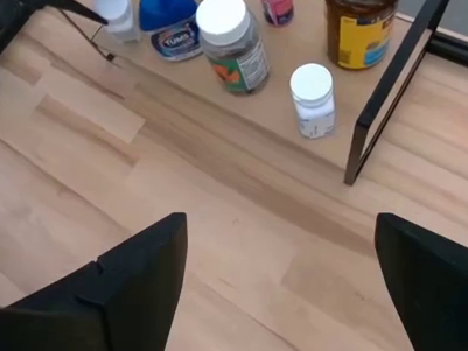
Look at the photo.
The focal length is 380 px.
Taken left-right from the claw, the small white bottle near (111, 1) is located 6.7 in to the left.
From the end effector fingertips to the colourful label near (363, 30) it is 12.4 in.
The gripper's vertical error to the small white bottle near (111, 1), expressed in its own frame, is 3.0 in up.
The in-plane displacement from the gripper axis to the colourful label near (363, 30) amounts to 3.9 in to the right and 1.8 in up.
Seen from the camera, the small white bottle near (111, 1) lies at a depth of 17.1 in.
